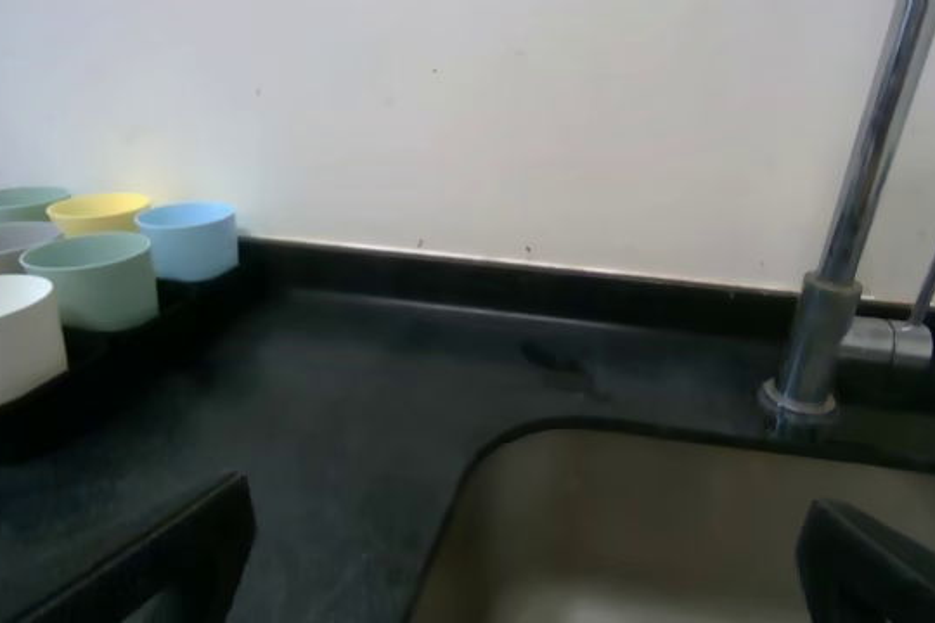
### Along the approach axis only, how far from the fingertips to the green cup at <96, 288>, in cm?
To be level with the green cup at <96, 288>, the gripper must still advance 27.7 cm.

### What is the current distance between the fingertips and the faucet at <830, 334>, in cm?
From the fingertips, the distance to the faucet at <830, 334> comes to 34.9 cm.

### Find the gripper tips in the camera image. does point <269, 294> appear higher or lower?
In the camera image, point <269, 294> appears higher than the gripper tips.

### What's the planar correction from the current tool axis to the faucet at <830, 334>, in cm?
Aligning the claw with the faucet at <830, 334> in gripper coordinates takes 20.0 cm right and 11.4 cm down.

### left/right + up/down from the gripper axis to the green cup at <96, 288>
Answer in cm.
To center the green cup at <96, 288> on the tool axis, the gripper moves 30.3 cm left and 9.0 cm down.

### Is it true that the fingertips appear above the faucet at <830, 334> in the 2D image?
No.

